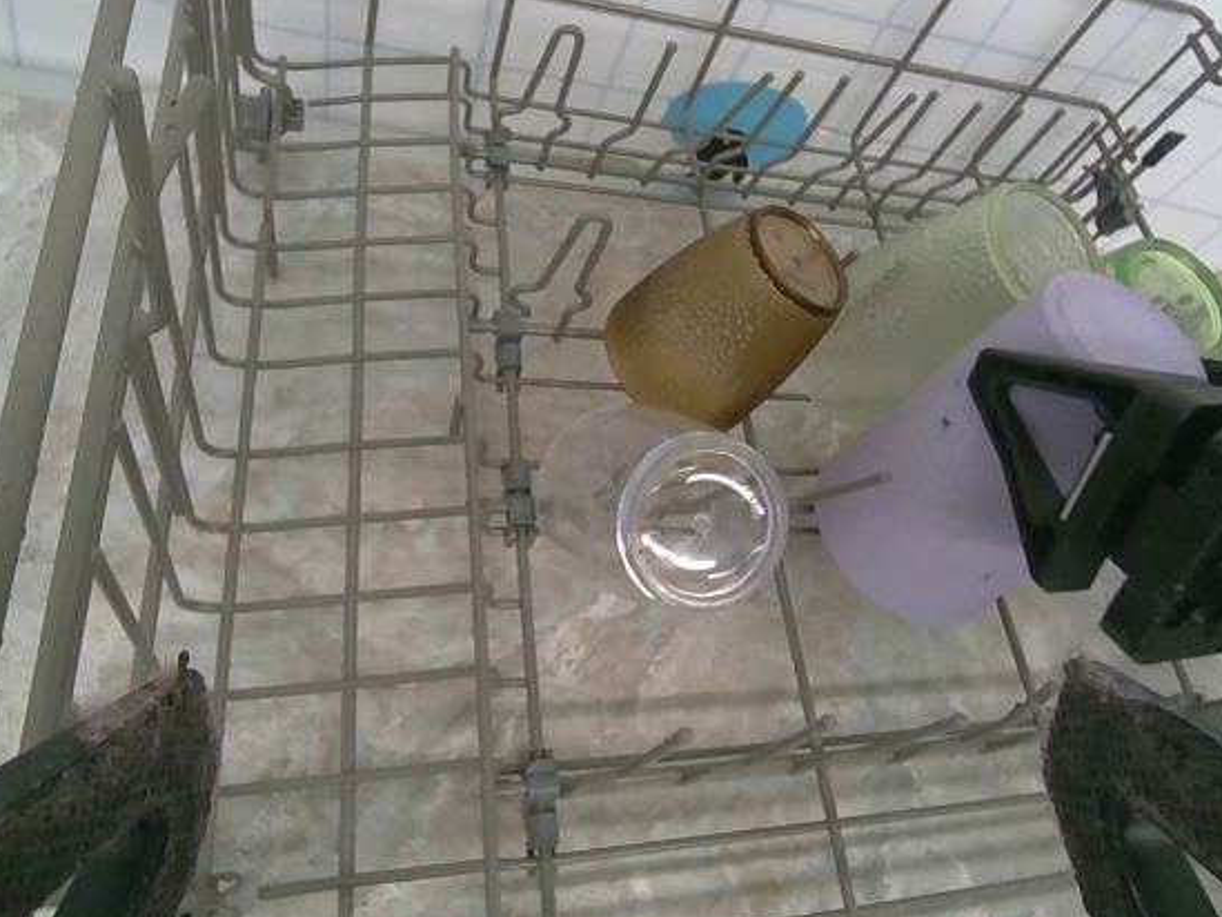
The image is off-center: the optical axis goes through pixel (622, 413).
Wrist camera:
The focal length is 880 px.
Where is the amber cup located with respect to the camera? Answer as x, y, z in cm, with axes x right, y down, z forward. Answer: (3.8, -3.4, 31.9)
